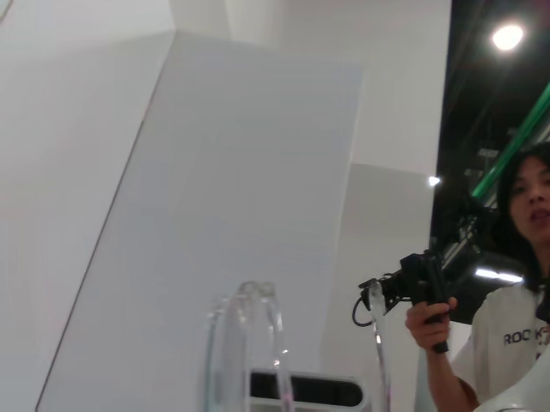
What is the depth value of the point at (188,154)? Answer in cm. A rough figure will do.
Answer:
Approx. 94 cm.
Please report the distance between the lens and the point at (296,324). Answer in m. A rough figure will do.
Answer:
Approx. 0.82 m.
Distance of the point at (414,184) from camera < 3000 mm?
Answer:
Yes.
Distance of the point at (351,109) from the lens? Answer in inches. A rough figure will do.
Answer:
Approx. 40 in.
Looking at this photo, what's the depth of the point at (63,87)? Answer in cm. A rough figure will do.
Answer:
Approx. 70 cm.
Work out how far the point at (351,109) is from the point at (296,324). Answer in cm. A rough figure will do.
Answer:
Approx. 43 cm.
